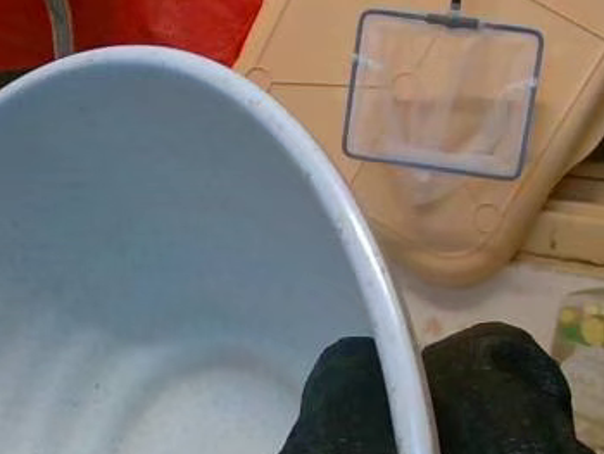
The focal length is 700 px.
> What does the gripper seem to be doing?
It seems to be gripping the pale container by its rim.
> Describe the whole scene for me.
A large pale blue-grey round container fills the left side, with dark gripper fingers on either side of its rim. Behind it are a tan plastic lid-like panel, a rectangular net with a dark frame and a bright red area in the upper left. Part of something with a green and yellow pattern shows at the right edge.
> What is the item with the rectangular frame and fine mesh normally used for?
It looks like a small hand net, which is normally used for scooping fish or debris out of water.
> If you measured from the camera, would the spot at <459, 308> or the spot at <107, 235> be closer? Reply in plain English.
Looks like the spot at <107, 235>.
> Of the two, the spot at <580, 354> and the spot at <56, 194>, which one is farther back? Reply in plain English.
The spot at <580, 354> is the more distant one.
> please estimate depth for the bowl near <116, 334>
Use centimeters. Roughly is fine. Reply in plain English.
I'd estimate 16 centimeters.
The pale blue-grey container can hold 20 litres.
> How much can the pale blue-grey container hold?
It can hold 20 litres.
